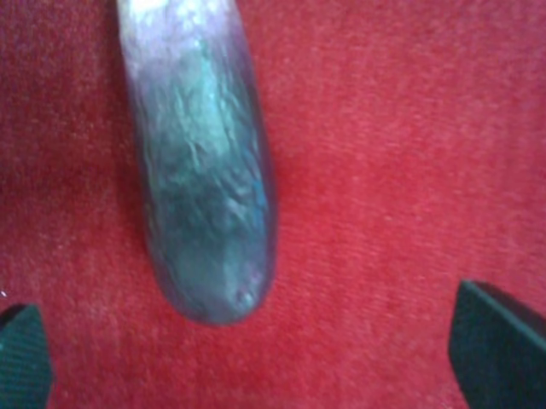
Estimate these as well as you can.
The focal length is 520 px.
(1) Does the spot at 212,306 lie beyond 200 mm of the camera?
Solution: No.
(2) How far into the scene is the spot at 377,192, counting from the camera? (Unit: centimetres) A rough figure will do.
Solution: Approximately 20 cm.
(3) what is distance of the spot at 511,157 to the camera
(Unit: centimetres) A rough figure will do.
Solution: Approximately 20 cm.
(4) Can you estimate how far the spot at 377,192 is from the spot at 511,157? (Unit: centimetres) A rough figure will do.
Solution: Approximately 5 cm.
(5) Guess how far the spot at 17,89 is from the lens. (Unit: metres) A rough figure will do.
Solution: Approximately 0.18 m.
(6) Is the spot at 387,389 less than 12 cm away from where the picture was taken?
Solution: No.
